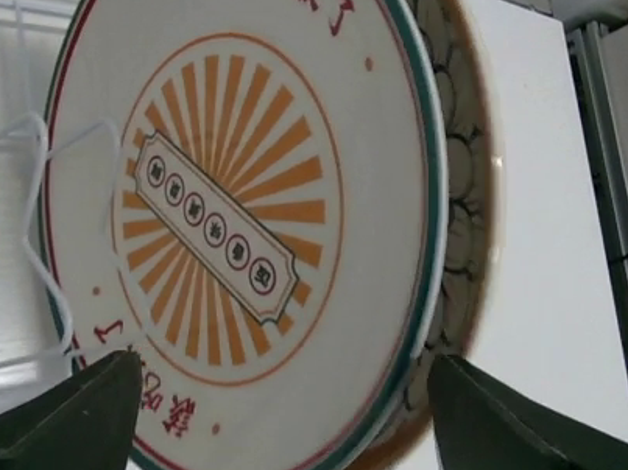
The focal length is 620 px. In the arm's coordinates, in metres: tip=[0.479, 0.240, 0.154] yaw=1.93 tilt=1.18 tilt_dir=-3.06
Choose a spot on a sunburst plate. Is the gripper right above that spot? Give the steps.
Sunburst plate: at (232, 195)
Where the gripper would land: (151, 388)
Offset right in the picture ~ 0.006 m
Offset up in the picture ~ 0.059 m
Picture right, in the arm's axes = (cos(yaw), sin(yaw)) = (cos(1.93), sin(1.93)) = (-0.352, 0.936)
Picture up, in the arm's axes = (-sin(yaw), cos(yaw)) = (-0.936, -0.352)
Move = offset right * picture right + offset up * picture up = 0.006 * (-0.352, 0.936) + 0.059 * (-0.936, -0.352) = (-0.057, -0.015) m
Target = tip + move = (0.479, 0.240) + (-0.057, -0.015) = (0.422, 0.225) m
Length of the move = sqrt((-0.057)**2 + (-0.015)**2) = 0.059 m
Lined up (within 0.02 m)? 0.059 >= 0.02, so no
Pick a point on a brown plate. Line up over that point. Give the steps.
Brown plate: at (462, 133)
Where the gripper would land: (151, 388)
Offset right in the picture ~ 0.029 m
Offset up in the picture ~ 0.054 m
Picture right, in the arm's axes = (cos(yaw), sin(yaw)) = (cos(1.93), sin(1.93)) = (-0.352, 0.936)
Picture up, in the arm's axes = (-sin(yaw), cos(yaw)) = (-0.936, -0.352)
Move = offset right * picture right + offset up * picture up = 0.029 * (-0.352, 0.936) + 0.054 * (-0.936, -0.352) = (-0.061, 0.008) m
Target = tip + move = (0.479, 0.240) + (-0.061, 0.008) = (0.418, 0.248) m
Length of the move = sqrt((-0.061)**2 + 0.008**2) = 0.062 m
Lined up before moving (within 0.02 m)? 0.062 >= 0.02, so no
